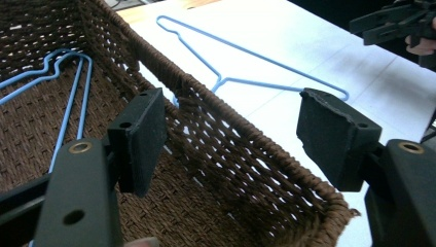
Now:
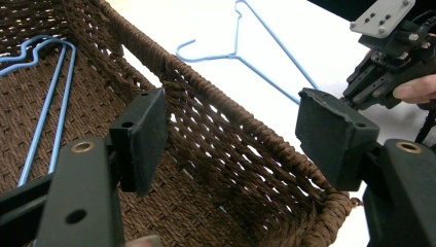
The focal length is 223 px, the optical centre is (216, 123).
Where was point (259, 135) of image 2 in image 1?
[268, 150]
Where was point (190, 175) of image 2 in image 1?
[200, 183]
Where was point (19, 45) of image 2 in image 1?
[41, 58]
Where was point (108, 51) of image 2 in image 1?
[125, 66]
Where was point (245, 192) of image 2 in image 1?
[253, 201]
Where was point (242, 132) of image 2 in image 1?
[252, 146]
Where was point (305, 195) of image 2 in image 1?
[309, 205]
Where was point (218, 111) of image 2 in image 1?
[230, 127]
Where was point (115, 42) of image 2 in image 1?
[133, 59]
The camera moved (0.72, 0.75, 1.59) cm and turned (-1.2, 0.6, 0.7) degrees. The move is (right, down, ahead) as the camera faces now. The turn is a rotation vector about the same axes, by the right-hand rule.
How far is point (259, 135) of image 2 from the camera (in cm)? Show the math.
Match in image 1: (268, 150)
Lens distortion: small
Without the rotation = (268, 150) rotated by (1.2, -0.6, -0.7) degrees = (266, 145)
Shift in y = 145 - 135 = 10 px
Pixels from centre = 145 - 123 = 22 px
Depth = (focal length * move down - pixels from centre * move ahead) / shift = (223 * 0.75 - 22 * 1.59) / 10 = (167.25 - 34.98) / 10 = 132.27 / 10 = 13.2 cm
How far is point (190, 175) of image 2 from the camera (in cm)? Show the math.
Match in image 1: (200, 183)
Lens distortion: small
Without the rotation = (200, 183) rotated by (1.2, -0.6, -0.7) degrees = (198, 178)
Shift in x = 198 - 190 = 8 px, too small to triangulate
Estimated depth: about 22.7 cm
